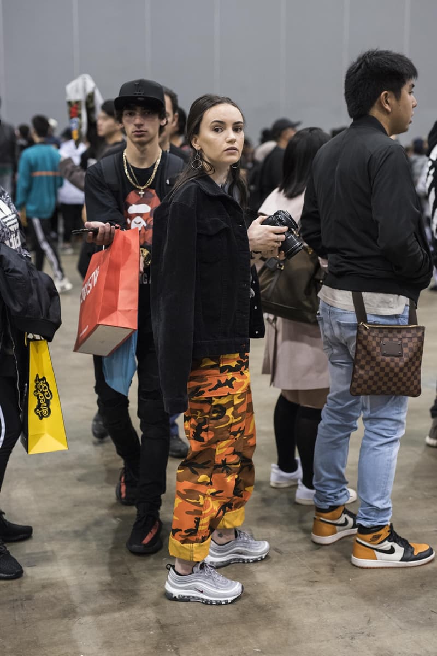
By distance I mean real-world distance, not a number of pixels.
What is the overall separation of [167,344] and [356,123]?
100cm

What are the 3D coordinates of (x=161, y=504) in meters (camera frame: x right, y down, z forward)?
(-0.23, 0.72, 3.22)

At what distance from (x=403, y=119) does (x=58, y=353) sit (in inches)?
147

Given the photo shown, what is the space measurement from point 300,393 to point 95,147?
9.91 feet

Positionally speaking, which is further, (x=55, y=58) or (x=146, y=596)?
(x=55, y=58)

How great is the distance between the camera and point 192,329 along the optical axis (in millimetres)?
2293

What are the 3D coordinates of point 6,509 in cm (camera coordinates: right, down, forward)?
(-86, 74, 320)

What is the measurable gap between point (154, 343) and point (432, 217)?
1.55 meters

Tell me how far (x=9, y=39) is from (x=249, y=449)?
12.1 meters

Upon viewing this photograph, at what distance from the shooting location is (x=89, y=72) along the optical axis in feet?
43.7

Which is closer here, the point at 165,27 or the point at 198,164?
the point at 198,164

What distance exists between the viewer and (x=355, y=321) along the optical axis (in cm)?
262

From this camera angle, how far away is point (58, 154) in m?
8.15

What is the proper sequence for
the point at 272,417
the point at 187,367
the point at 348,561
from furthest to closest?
the point at 272,417
the point at 348,561
the point at 187,367

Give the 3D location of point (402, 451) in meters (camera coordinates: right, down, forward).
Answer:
(0.90, 0.60, 3.85)

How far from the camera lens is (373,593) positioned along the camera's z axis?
2.54 meters

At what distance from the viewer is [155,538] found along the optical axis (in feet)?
9.37

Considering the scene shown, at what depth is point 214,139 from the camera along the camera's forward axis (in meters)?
2.35

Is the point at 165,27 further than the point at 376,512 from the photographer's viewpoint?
Yes

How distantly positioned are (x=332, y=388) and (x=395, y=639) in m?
0.86

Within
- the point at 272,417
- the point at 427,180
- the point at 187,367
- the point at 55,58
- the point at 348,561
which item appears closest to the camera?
the point at 187,367

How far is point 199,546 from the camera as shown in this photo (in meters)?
2.48

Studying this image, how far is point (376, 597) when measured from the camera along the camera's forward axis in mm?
2516
